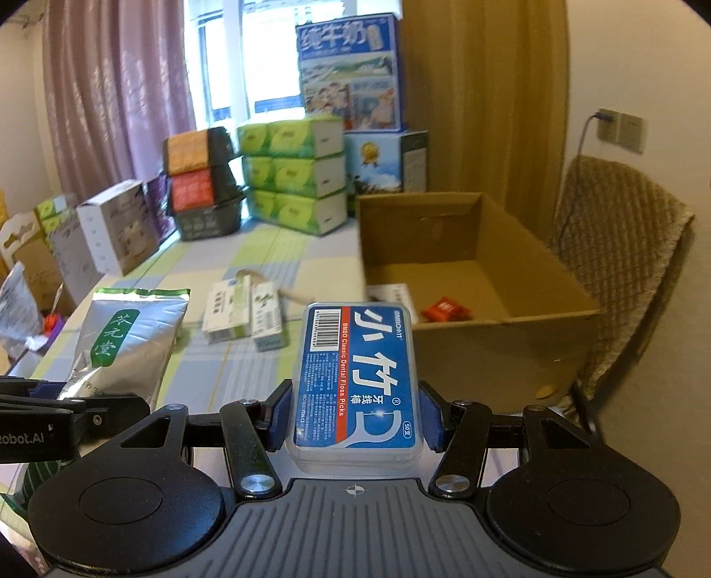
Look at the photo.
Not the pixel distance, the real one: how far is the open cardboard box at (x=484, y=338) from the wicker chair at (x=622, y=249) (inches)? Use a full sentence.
The distance of the open cardboard box at (x=484, y=338) from the wicker chair at (x=622, y=249) is about 24.0 in.
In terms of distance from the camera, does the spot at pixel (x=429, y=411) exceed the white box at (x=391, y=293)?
No
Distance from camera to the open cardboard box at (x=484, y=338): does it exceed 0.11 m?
Yes
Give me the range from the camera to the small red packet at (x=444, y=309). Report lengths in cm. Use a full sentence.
Seen from the camera, the small red packet at (x=444, y=309) lies at a depth of 42.7 cm.
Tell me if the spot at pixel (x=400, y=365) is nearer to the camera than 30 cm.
Yes
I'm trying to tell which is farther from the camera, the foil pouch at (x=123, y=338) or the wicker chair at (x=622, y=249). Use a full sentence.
When the foil pouch at (x=123, y=338) and the wicker chair at (x=622, y=249) are compared by camera distance, the farther is the wicker chair.
